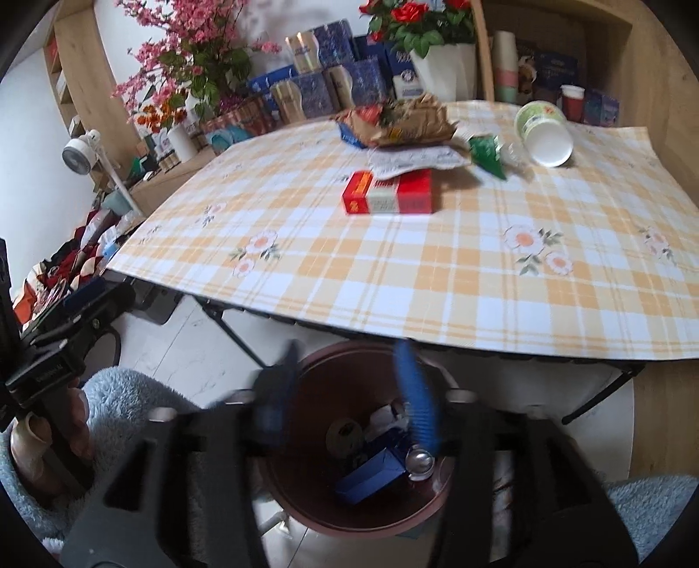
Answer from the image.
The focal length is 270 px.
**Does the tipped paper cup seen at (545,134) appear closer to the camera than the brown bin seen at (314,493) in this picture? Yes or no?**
yes

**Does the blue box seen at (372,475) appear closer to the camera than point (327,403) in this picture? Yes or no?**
yes

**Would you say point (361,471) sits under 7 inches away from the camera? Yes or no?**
no

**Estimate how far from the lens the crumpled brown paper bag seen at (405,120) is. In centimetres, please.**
26.8

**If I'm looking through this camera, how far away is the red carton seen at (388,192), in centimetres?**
24.9

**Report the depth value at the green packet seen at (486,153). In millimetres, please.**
256

